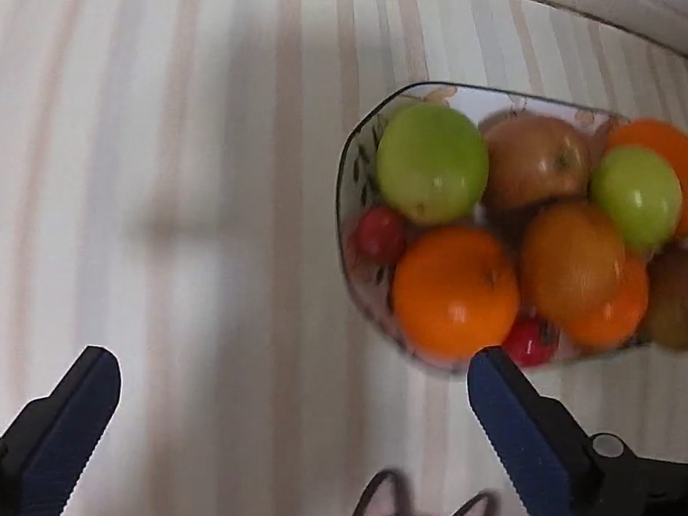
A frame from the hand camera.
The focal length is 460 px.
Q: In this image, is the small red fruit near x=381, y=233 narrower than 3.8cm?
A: Yes
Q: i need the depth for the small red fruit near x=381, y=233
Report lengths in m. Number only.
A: 0.204
